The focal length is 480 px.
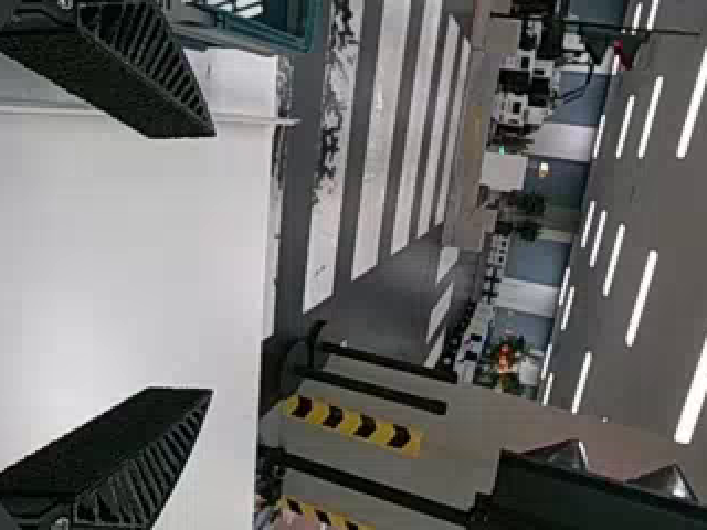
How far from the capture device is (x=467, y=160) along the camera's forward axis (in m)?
6.78

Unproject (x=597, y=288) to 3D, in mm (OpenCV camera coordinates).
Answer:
(4732, 450, 8967)

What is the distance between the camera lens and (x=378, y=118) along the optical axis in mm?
3247

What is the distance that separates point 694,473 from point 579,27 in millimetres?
5140

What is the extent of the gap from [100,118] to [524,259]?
15.46 metres

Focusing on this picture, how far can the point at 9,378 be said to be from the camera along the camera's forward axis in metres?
0.38

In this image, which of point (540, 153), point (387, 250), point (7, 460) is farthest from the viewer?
point (540, 153)

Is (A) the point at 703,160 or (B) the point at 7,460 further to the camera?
(A) the point at 703,160

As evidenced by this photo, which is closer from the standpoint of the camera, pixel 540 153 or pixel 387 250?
pixel 387 250

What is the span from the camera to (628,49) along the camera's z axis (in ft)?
17.64

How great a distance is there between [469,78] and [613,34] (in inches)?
67.74

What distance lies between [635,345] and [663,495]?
16.164 feet

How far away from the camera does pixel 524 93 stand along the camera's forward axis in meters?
8.34

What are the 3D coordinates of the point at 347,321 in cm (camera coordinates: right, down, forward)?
(-3.4, 41.2, 352.9)

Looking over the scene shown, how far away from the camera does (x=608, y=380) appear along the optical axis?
261.67 inches

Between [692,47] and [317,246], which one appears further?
[692,47]

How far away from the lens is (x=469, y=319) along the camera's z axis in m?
11.83

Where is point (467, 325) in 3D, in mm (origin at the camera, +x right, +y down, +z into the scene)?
(2690, 1430, 11147)

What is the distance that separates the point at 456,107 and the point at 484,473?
4482mm

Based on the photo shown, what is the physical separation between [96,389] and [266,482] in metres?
2.42

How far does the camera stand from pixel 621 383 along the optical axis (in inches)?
234.44

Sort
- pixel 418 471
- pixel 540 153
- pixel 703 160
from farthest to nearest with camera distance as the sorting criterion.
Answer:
pixel 540 153 > pixel 703 160 > pixel 418 471

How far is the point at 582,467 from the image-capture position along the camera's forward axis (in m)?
1.70
